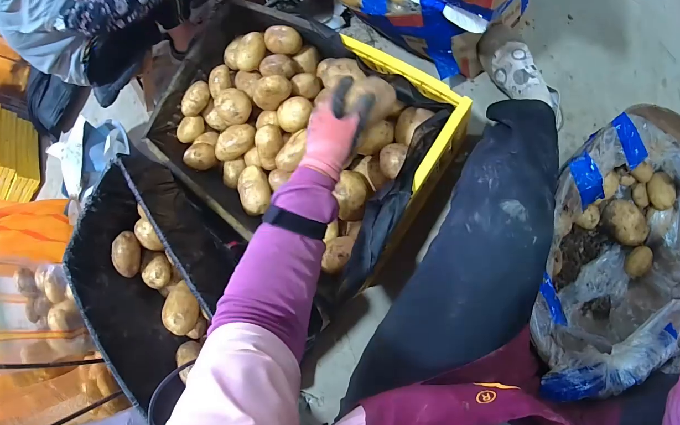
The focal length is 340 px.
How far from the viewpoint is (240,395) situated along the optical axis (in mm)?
230

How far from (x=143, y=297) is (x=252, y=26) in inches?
27.88

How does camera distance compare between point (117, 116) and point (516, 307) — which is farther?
point (117, 116)

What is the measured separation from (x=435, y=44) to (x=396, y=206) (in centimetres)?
34.0

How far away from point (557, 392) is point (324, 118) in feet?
1.685

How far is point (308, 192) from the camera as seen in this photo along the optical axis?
414mm

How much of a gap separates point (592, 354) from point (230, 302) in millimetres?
500

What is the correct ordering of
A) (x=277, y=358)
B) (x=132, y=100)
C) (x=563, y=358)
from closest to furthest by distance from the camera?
1. (x=277, y=358)
2. (x=563, y=358)
3. (x=132, y=100)

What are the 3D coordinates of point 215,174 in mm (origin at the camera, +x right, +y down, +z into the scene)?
(-278, -85, 727)

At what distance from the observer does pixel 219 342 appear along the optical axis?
28.9cm

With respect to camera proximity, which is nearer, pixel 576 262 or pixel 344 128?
pixel 344 128

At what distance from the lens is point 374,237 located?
1.650 feet

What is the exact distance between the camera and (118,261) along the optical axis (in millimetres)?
637

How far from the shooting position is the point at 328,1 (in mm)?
772

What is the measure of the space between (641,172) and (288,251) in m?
0.677

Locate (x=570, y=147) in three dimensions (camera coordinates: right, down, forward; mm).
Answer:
(504, -144, 616)

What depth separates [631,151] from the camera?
377mm

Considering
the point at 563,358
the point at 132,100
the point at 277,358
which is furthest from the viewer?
the point at 132,100

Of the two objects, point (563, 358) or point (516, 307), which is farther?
point (563, 358)

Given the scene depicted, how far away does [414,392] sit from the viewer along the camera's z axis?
28.7 centimetres

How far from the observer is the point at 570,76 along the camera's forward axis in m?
0.635

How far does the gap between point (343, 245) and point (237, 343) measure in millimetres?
326

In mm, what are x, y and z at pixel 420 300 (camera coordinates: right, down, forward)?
(89, 98, 365)
